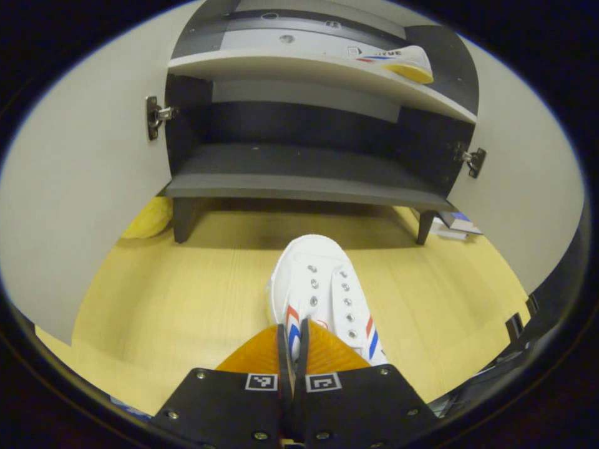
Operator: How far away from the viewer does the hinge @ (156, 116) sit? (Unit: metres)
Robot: The camera is 0.140 metres from the hinge @ (156, 116).
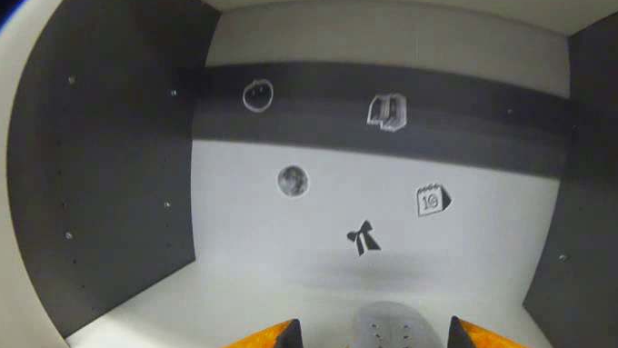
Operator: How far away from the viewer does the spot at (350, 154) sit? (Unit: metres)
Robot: The camera is 0.325 metres from the spot at (350, 154).
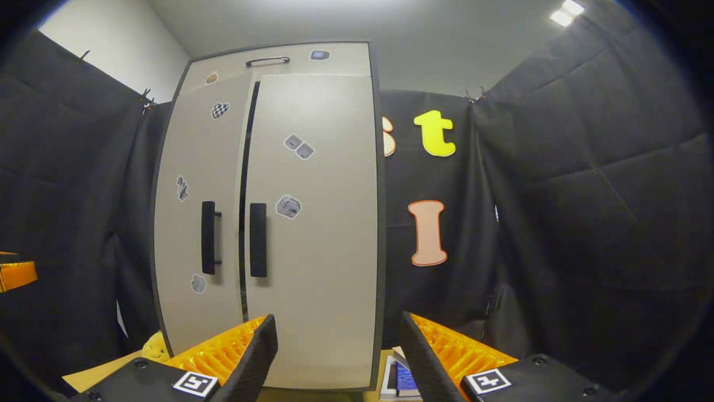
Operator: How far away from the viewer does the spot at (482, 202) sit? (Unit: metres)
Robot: The camera is 1.061 metres from the spot at (482, 202).
